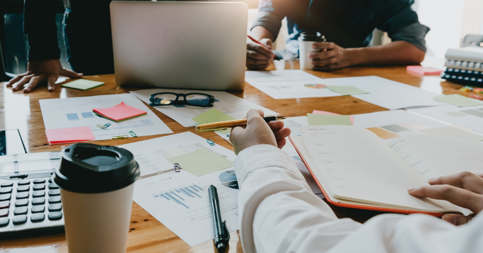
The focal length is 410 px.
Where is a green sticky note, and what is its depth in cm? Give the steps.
Location: (201, 162)
Endpoints: (166, 160), (234, 163)
Size in pixels = √((234 - 166)² + (163 - 160)²) = 68 px
Physical size ≈ 10.4 cm
Distance from the camera = focal length · physical size / size in pixels = 410 · 10.4 / 68 = 62.7 cm
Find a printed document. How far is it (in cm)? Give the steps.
Location: (192, 111)
Endpoints: (130, 91), (276, 113)
Size in pixels = √((276 - 130)² + (113 - 91)²) = 148 px
Physical size ≈ 31.7 cm
Distance from the camera = focal length · physical size / size in pixels = 410 · 31.7 / 148 = 87.8 cm
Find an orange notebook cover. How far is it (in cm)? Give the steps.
Location: (356, 206)
Endpoints: (288, 137), (440, 216)
Size in pixels = √((440 - 288)² + (216 - 137)²) = 171 px
Physical size ≈ 20.9 cm
Distance from the camera = focal length · physical size / size in pixels = 410 · 20.9 / 171 = 50.1 cm
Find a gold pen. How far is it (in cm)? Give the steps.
Location: (231, 123)
Endpoints: (195, 129), (284, 118)
Size in pixels = √((284 - 195)² + (129 - 118)²) = 90 px
Physical size ≈ 14.0 cm
Distance from the camera = focal length · physical size / size in pixels = 410 · 14.0 / 90 = 63.8 cm
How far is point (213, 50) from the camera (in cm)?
94.9
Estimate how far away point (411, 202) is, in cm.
50.8
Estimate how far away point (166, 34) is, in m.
0.934
